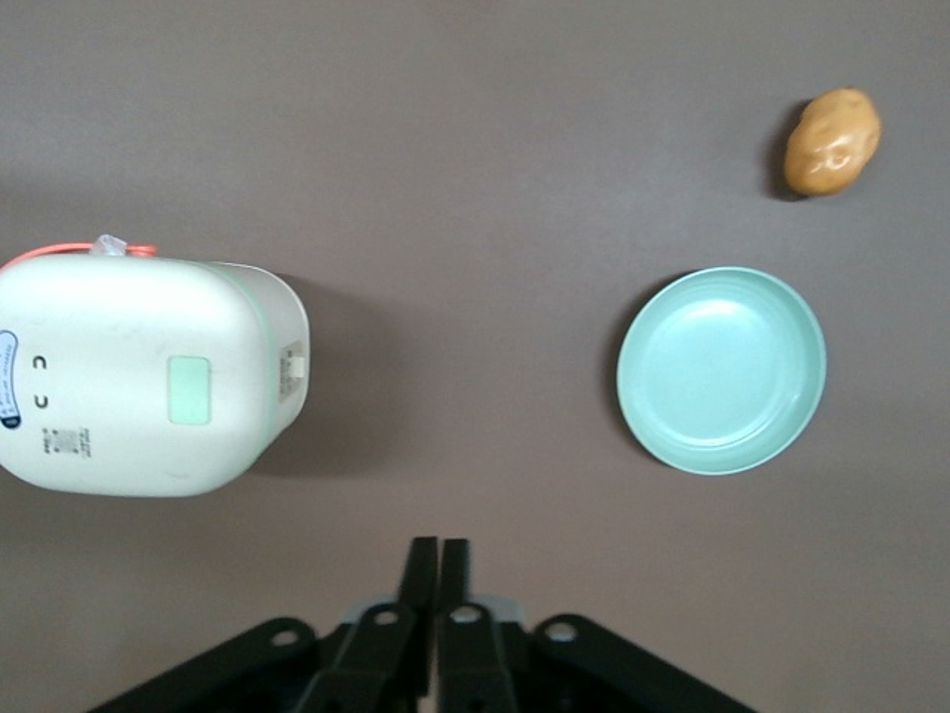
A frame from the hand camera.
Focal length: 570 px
To fit around the pale green button near x=189, y=372, the fingers should spread 2.5 centimeters.
Based on the photo, the length of the pale green button near x=189, y=372 is estimated at 4.4 centimeters.
By my estimate, the pale green button near x=189, y=372 is 36.2 centimeters from the camera.
